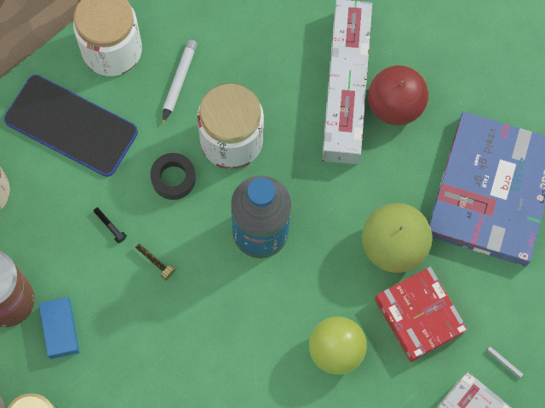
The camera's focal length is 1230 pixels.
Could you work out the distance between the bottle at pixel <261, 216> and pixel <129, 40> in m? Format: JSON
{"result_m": 0.29}
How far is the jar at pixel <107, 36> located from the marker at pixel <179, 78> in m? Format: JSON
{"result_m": 0.12}
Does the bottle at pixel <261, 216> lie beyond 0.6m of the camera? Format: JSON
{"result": true}
